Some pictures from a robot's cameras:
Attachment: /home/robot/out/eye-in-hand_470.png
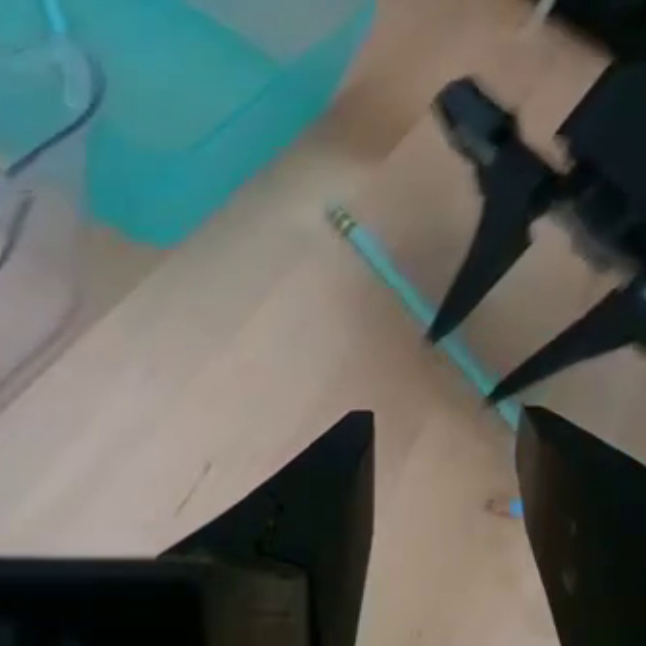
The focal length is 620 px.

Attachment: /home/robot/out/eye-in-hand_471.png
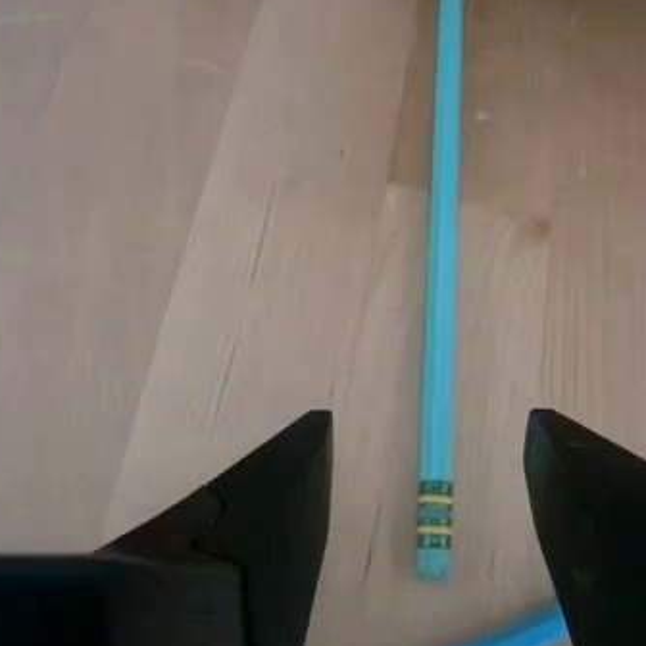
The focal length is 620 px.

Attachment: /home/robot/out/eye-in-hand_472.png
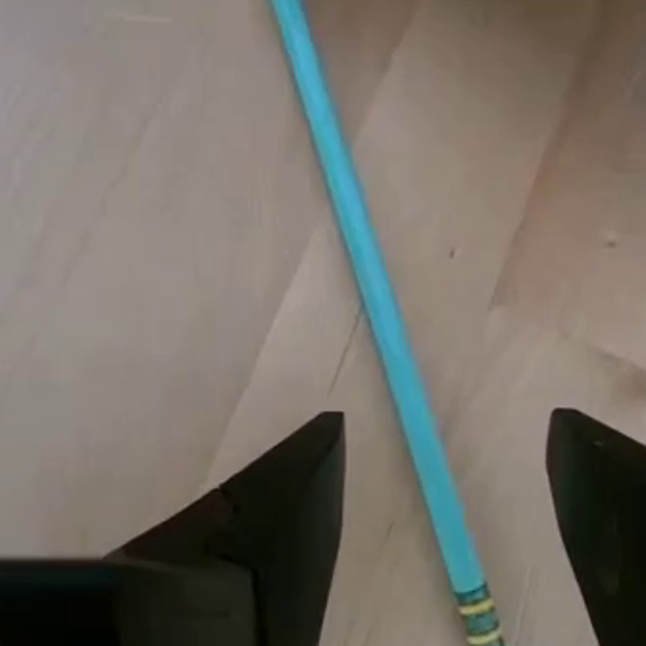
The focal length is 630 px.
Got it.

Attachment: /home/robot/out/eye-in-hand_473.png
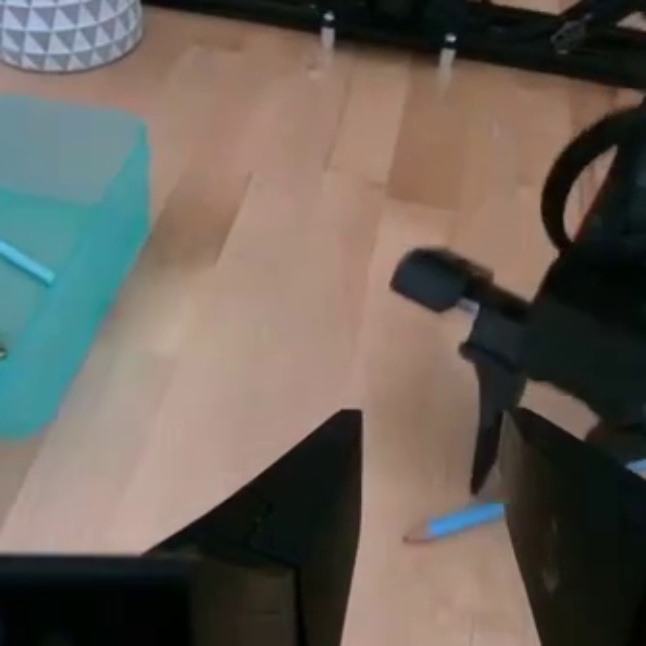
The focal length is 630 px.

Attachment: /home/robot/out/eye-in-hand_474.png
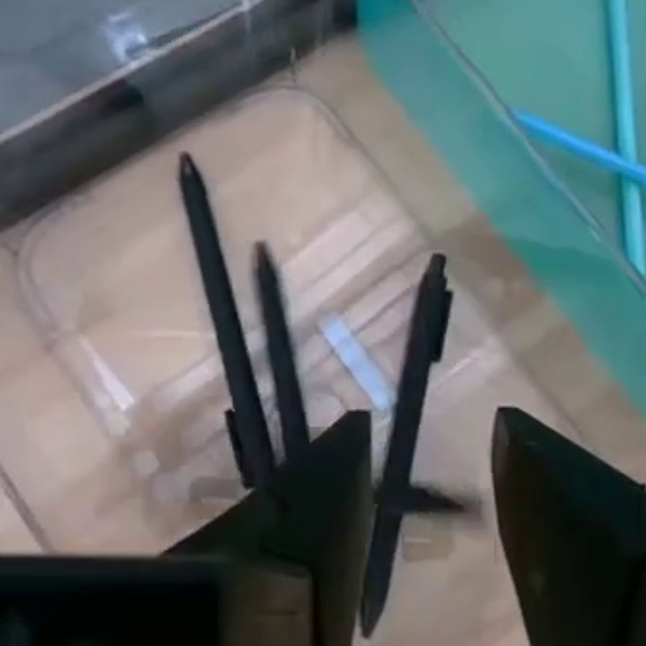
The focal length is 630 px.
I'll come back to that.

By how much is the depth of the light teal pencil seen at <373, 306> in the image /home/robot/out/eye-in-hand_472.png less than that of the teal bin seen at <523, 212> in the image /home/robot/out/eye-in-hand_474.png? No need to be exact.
120 millimeters
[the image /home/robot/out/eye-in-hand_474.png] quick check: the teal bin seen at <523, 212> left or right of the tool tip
right
